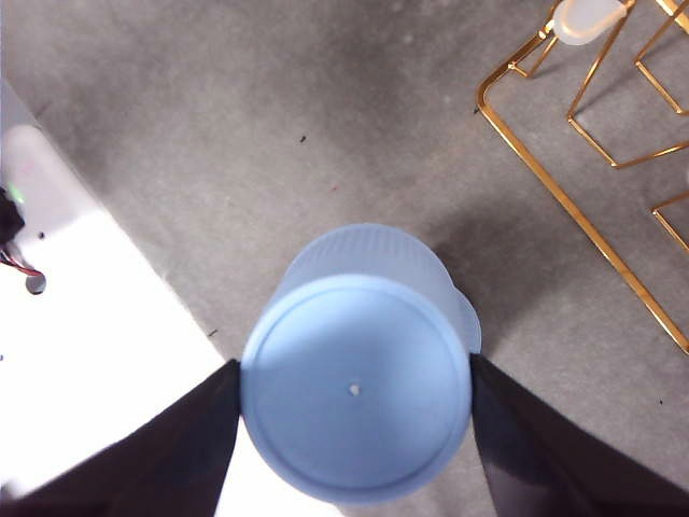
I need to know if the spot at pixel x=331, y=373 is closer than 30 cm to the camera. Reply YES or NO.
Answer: YES
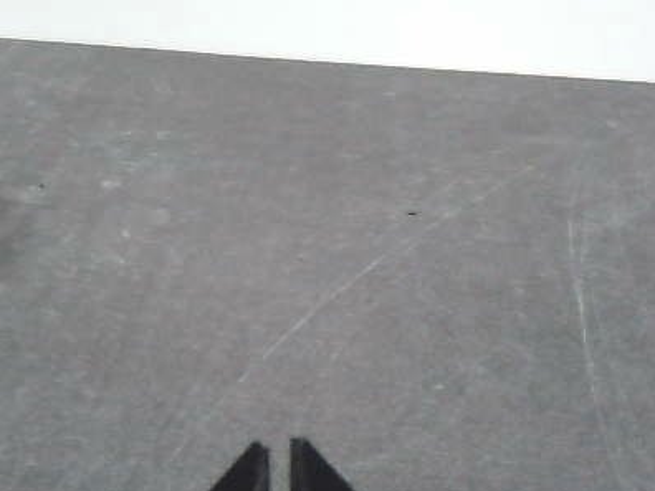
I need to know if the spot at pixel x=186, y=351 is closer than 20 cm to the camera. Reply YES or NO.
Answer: NO
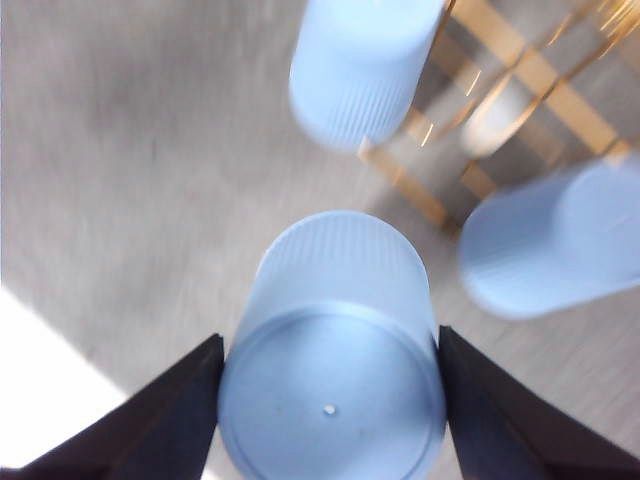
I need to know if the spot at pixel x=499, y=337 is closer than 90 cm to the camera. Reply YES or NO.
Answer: YES
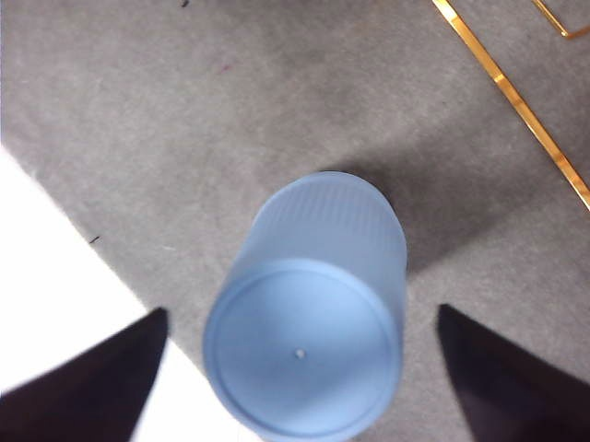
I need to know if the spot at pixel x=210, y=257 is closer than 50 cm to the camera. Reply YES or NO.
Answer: YES
